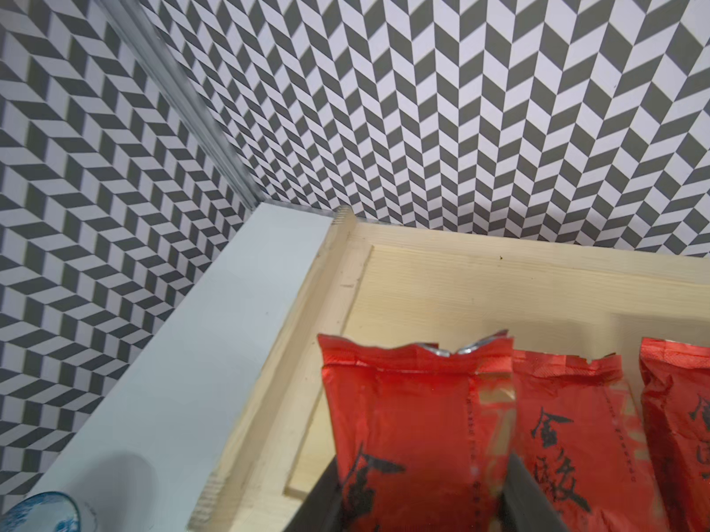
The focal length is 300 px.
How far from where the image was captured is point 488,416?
63 mm

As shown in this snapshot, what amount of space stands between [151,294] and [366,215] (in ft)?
1.217

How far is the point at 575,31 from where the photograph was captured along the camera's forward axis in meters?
0.229

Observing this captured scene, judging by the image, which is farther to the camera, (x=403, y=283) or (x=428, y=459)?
(x=403, y=283)

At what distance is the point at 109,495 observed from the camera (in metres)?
0.379

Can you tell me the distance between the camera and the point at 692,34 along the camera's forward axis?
0.196 m

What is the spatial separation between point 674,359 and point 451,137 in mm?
301

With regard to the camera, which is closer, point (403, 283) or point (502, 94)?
point (403, 283)

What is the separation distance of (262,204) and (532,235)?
0.485 meters

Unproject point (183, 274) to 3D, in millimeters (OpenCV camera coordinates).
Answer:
(-292, 15, 573)

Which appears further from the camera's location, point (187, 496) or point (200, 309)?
point (200, 309)

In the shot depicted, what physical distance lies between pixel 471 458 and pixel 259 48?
1.485 ft

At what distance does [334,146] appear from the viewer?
449 mm

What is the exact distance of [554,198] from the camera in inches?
13.53

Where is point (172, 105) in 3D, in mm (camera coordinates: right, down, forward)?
(-268, -225, 503)

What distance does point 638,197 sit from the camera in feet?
0.966

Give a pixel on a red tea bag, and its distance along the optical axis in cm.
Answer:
(408,415), 6.6 cm

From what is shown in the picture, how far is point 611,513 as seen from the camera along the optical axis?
8.9cm
